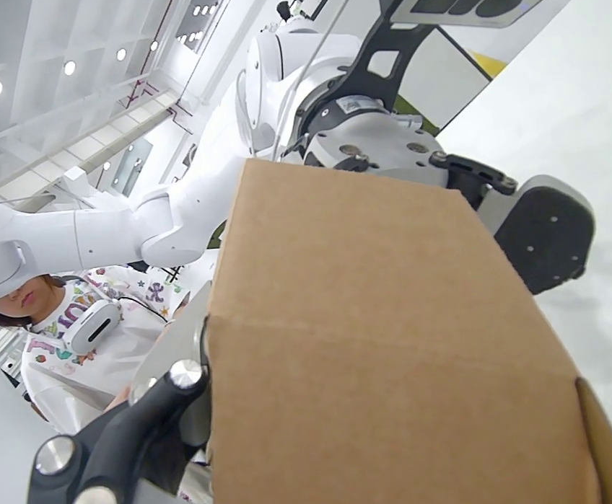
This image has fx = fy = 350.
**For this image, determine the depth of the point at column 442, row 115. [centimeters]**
That's 137.8 centimeters.

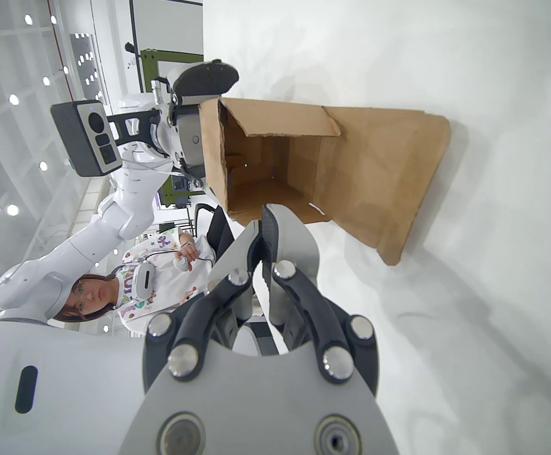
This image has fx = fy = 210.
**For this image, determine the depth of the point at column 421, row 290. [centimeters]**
That's 10.3 centimeters.

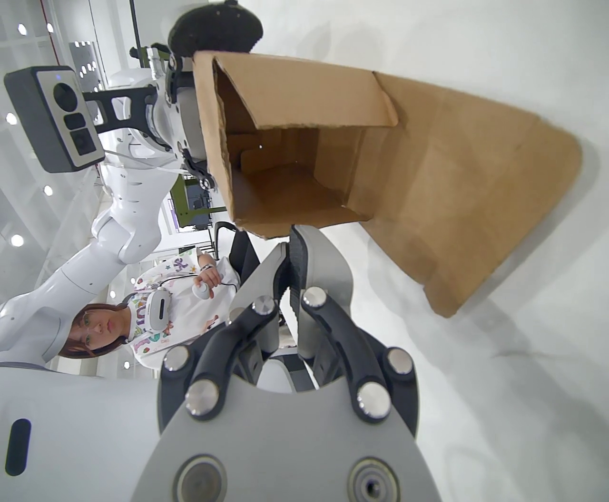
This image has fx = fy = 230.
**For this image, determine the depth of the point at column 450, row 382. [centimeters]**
That's 10.7 centimeters.

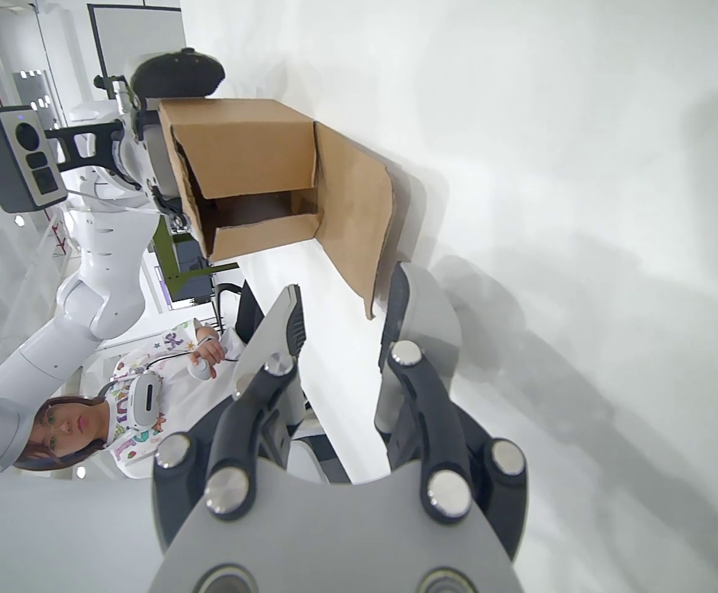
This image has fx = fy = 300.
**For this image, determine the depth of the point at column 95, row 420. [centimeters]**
That's 74.6 centimeters.

